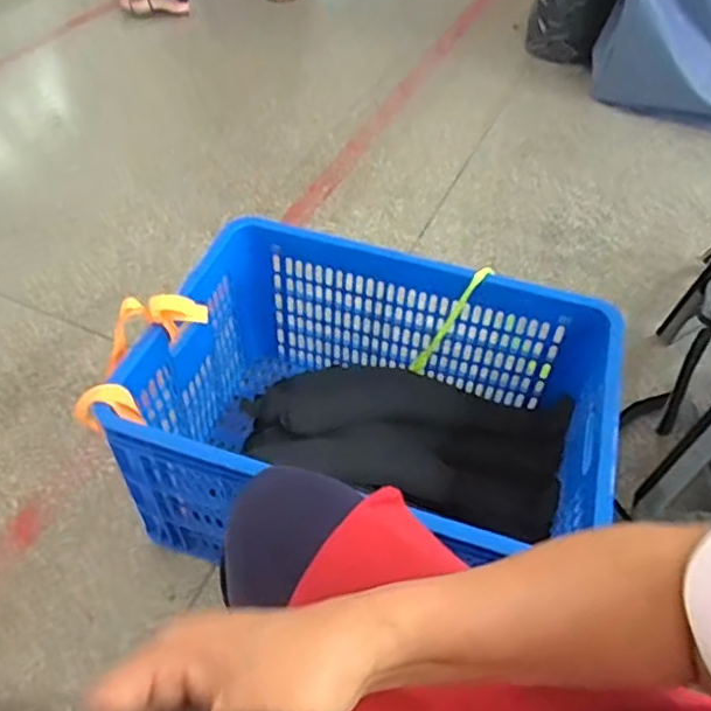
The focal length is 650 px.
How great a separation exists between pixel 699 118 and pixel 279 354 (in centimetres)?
127.5

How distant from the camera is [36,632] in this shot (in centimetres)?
87.0

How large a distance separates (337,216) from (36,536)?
2.930 ft

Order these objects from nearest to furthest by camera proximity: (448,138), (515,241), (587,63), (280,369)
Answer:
(280,369) < (515,241) < (448,138) < (587,63)

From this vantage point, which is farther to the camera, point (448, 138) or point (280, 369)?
point (448, 138)

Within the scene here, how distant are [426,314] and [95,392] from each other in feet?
1.616

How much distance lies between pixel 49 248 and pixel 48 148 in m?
0.461

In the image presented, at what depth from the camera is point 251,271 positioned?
104.4cm

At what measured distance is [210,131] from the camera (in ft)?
5.581

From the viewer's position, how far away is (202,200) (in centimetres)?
149.1

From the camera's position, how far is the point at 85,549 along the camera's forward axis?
94.5cm

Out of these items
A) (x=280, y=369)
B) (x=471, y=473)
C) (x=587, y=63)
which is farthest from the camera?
(x=587, y=63)

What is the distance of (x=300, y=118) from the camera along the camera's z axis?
1.740 m

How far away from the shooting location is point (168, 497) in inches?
33.09

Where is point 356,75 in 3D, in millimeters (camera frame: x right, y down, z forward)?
(4, -810, 1878)

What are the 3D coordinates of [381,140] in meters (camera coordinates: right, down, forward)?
(0.066, -0.552, 1.668)

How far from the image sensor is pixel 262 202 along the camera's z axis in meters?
1.498

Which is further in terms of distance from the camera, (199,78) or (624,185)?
(199,78)

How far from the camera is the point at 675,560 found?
1.203 ft

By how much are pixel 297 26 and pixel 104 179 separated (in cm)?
99.6

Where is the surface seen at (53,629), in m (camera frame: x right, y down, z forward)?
(-0.404, 0.367, 0.871)

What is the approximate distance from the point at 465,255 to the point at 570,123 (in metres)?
0.663

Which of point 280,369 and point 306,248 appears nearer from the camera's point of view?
point 306,248
